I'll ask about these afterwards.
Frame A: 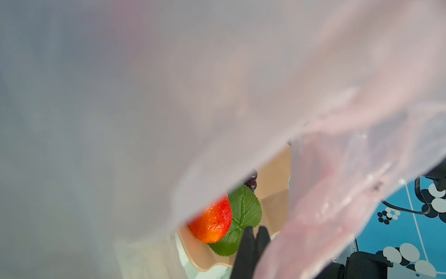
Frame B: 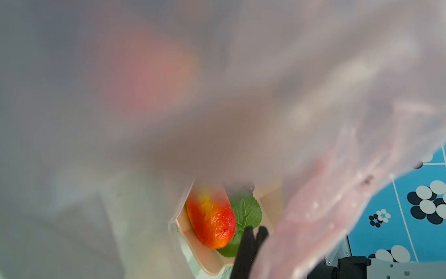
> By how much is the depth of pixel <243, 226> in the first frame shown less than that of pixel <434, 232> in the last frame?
0.285 m
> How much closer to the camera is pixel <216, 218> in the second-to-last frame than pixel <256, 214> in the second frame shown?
0.069 m
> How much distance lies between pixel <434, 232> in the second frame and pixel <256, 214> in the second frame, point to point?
0.611 m
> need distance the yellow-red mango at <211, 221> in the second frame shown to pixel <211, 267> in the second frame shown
0.042 m
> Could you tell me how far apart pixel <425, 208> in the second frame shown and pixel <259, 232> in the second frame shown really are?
0.749 m
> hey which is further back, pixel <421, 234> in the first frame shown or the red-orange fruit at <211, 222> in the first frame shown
Pixel <421, 234> in the first frame shown
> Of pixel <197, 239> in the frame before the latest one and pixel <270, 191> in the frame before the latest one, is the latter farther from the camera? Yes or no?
Yes
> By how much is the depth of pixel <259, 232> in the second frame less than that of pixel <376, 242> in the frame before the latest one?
0.585 m
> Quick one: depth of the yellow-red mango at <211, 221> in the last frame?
0.240 m
